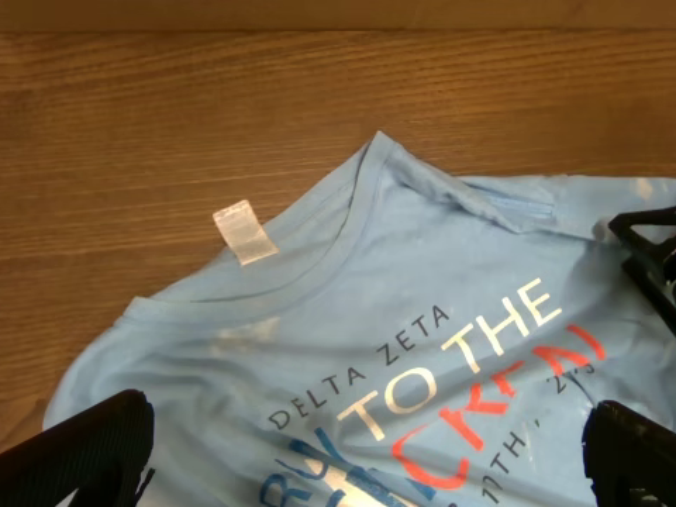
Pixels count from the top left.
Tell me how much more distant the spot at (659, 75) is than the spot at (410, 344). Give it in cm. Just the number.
7.6
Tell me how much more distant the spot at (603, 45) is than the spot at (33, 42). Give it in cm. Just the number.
5.4
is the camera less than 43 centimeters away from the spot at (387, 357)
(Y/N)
Y
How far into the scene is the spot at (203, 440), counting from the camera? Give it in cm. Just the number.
30.0
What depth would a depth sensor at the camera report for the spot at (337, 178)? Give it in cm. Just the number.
34.2
